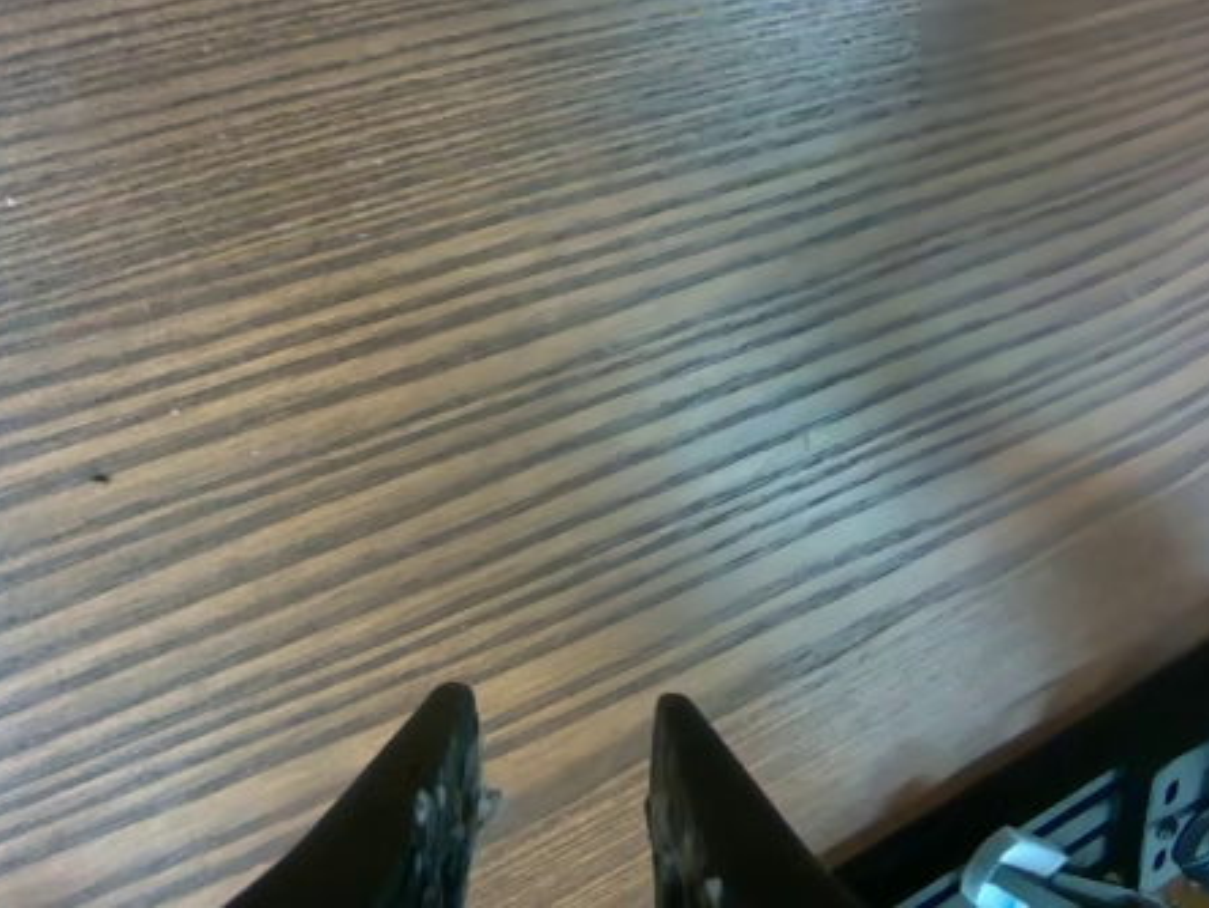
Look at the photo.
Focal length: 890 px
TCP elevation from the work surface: 81 millimeters
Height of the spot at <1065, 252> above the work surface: 0 millimeters
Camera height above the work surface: 150 millimeters
